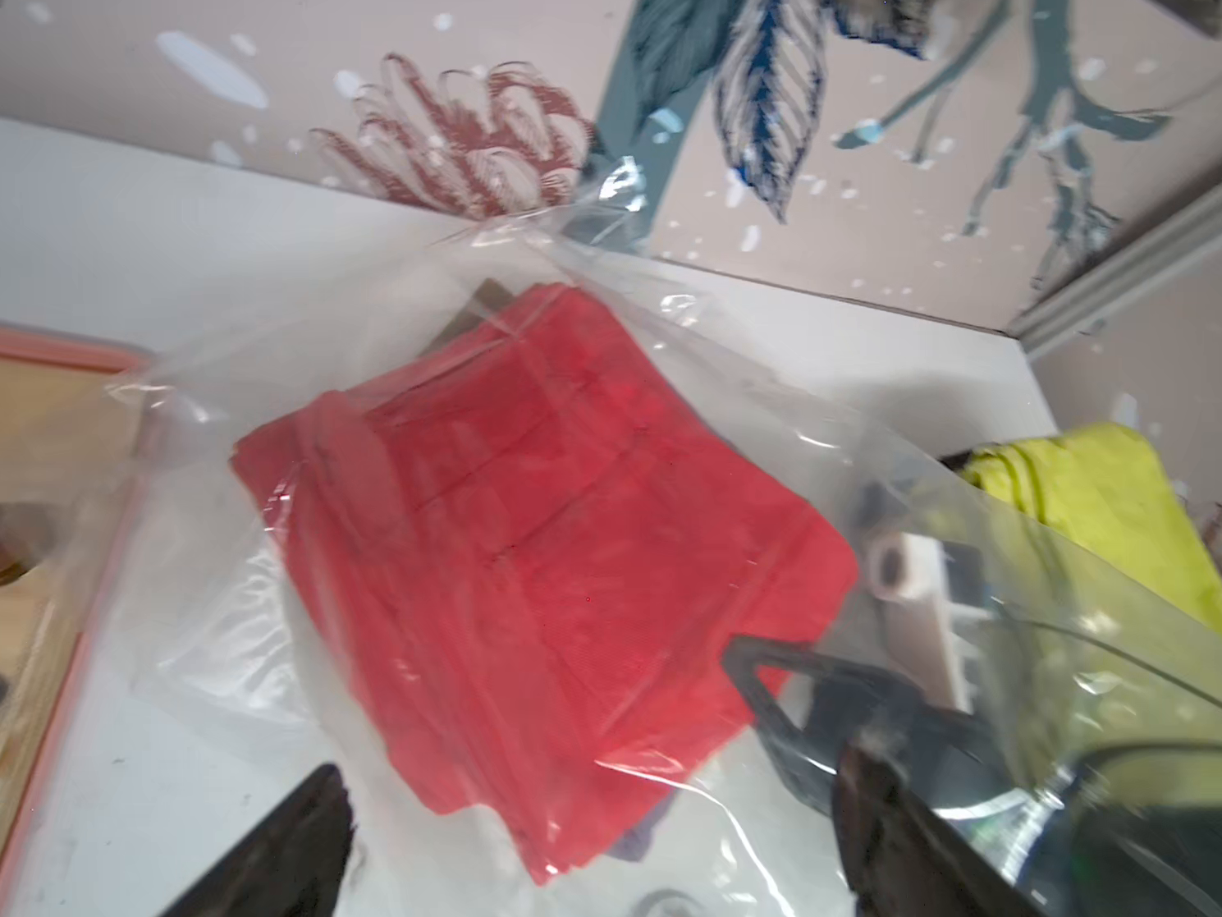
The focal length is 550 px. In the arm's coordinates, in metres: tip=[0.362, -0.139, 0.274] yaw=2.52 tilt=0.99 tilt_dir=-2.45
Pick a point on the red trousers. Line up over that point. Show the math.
Red trousers: at (542, 543)
Going straight down, the gripper lands at: (427, 774)
Offset right in the picture ≈ 0.031 m
Offset up in the picture ≈ 0.095 m
Picture right, in the arm's axes = (cos(yaw), sin(yaw)) = (cos(2.52), sin(2.52)) = (-0.813, 0.582)
Picture up, in the arm's axes = (-sin(yaw), cos(yaw)) = (-0.582, -0.813)
Move = offset right × picture right + offset up × picture up = 0.031 × (-0.813, 0.582) + 0.095 × (-0.582, -0.813) = (-0.080, -0.059) m
Target = tip + move = (0.362, -0.139) + (-0.080, -0.059) = (0.282, -0.198) m
Distance to move = √((-0.080)² + (-0.059)²) = 0.099 m
Lined up already (within 0.02 m)? 0.099 ≥ 0.02, so no
